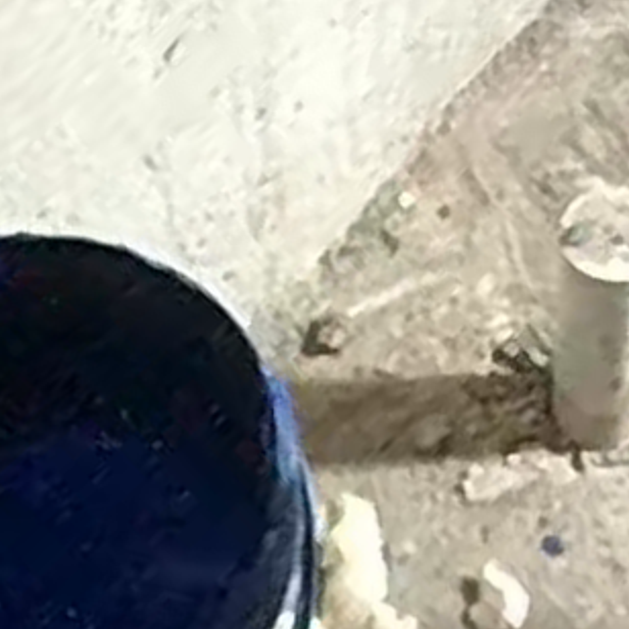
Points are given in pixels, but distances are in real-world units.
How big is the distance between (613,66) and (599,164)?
0.232 ft

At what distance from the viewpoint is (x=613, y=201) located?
28.40 inches

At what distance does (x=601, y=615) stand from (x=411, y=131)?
0.309 meters

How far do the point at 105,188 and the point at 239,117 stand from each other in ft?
0.297

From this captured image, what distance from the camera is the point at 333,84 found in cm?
79.3

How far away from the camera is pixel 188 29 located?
2.140 ft

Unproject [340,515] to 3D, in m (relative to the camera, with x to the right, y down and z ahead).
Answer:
(0.014, 0.104, 0.806)

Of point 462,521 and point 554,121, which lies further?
point 554,121

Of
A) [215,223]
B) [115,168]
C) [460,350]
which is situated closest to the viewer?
[115,168]

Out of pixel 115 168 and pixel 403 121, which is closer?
pixel 115 168

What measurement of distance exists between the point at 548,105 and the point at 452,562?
31.2cm

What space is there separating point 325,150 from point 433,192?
12.3 centimetres

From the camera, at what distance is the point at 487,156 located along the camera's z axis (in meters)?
0.940

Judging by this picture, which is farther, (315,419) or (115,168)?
(315,419)

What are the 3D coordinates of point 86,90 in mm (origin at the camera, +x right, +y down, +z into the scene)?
(-94, -92, 620)

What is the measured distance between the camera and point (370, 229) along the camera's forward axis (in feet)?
2.983

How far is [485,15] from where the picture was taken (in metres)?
0.907

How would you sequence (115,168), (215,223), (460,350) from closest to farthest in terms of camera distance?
1. (115,168)
2. (215,223)
3. (460,350)

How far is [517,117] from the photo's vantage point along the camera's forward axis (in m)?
0.952

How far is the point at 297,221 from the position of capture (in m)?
0.850

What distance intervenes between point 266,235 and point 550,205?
19.8 centimetres

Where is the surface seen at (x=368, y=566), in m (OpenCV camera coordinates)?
(0.028, 0.129, 0.796)

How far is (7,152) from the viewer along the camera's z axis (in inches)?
23.50
